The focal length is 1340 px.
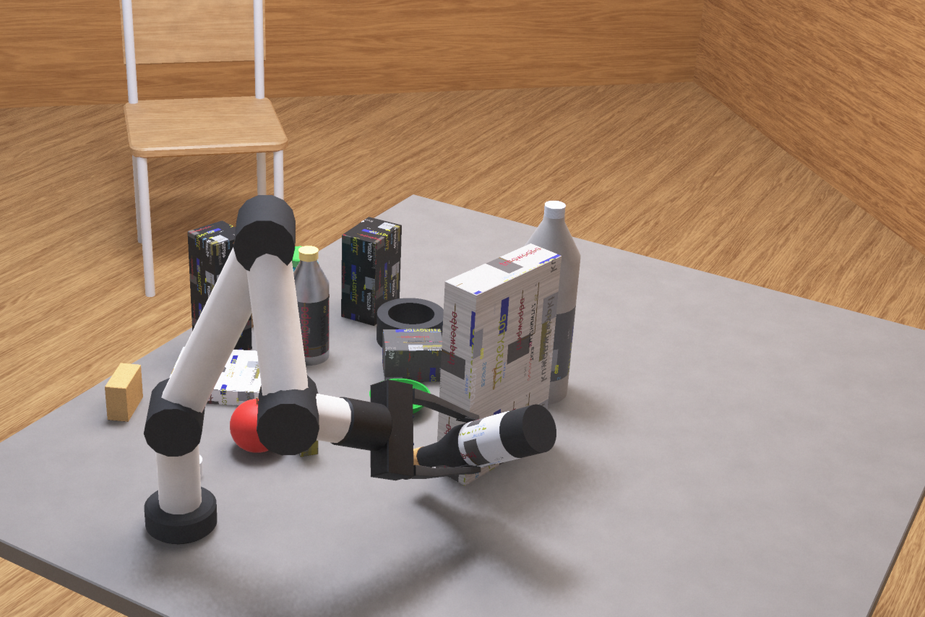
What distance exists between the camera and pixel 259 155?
4.189 m

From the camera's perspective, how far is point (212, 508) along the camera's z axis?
5.585ft

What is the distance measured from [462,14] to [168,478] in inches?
165.29

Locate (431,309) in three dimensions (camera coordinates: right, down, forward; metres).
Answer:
(-0.050, 0.002, 2.193)

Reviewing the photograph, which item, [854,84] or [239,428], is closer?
[239,428]

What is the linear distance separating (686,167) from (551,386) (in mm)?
3186

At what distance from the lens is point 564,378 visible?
6.662 ft

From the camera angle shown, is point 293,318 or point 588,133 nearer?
point 293,318

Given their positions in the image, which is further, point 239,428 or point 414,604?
point 239,428

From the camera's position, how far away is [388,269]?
2226 mm

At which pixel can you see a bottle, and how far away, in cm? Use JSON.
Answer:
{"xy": [492, 439], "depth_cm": 165.1}

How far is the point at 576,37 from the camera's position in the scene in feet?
18.938

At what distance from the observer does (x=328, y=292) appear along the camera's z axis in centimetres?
207.4

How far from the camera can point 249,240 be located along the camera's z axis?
1510 millimetres

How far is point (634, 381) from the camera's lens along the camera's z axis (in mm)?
2111

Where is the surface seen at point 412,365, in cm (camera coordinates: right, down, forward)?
(-7.6, 8.9, 206.0)

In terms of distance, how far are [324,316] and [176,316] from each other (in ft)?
5.966

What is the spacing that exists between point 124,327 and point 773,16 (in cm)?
292.9
